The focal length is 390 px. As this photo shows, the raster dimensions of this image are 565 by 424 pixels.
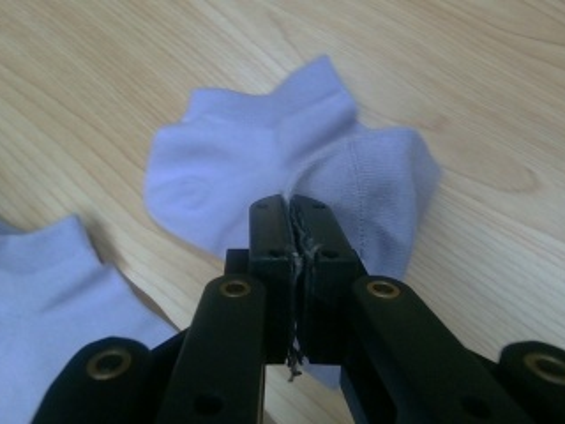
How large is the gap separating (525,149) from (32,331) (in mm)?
221

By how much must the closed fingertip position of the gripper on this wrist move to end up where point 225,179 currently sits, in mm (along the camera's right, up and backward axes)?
(-24, 21, -56)

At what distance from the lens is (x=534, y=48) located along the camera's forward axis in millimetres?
173

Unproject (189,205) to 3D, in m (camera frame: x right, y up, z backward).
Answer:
(-0.041, 0.003, -0.166)

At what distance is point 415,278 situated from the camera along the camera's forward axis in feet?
0.51

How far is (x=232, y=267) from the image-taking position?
0.280 ft

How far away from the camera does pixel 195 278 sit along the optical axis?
162 millimetres

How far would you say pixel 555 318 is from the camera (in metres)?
0.15

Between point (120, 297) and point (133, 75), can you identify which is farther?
point (133, 75)

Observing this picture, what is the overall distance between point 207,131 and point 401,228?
0.305 ft

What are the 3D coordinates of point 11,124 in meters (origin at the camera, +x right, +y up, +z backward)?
(-0.142, 0.046, -0.187)

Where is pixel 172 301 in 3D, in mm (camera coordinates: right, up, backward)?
(-47, -38, -160)

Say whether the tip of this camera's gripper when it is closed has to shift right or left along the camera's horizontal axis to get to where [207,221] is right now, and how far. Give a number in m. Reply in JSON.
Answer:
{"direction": "left", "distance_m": 0.031}

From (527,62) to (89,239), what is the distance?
202mm

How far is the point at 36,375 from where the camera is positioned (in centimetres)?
15.4

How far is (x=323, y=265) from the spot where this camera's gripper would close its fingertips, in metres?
0.04

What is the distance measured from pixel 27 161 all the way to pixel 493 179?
0.21 meters

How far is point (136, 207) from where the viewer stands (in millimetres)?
171

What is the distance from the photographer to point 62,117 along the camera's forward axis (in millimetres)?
186

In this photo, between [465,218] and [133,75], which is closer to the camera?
[465,218]

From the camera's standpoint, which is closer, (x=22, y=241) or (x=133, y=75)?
(x=22, y=241)

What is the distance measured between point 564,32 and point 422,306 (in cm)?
16.9

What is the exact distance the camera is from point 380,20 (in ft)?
0.60

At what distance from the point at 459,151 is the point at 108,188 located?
15.6cm

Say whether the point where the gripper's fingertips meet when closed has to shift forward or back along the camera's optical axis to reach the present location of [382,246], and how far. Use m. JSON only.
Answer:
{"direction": "forward", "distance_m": 0.024}
